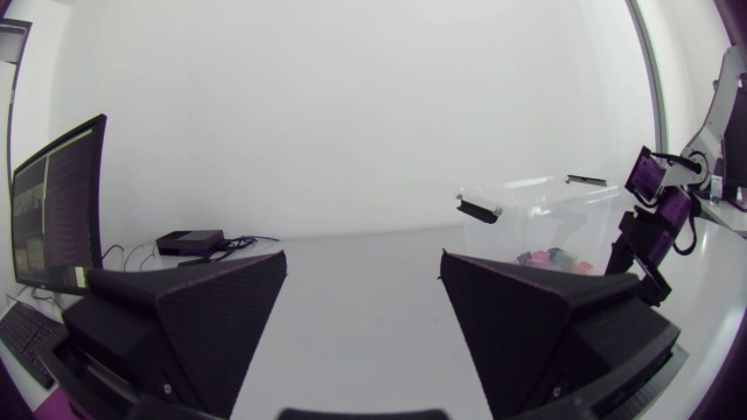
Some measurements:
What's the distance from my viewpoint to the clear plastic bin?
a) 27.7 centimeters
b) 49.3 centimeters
a) 27.7 centimeters

